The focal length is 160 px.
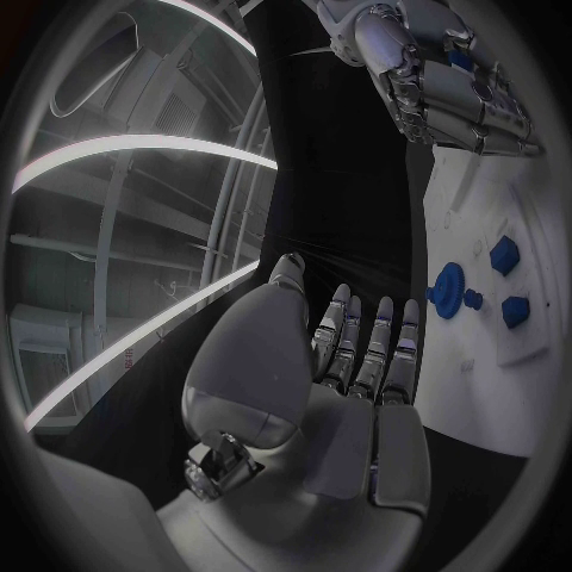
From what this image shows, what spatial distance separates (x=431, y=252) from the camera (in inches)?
8.31
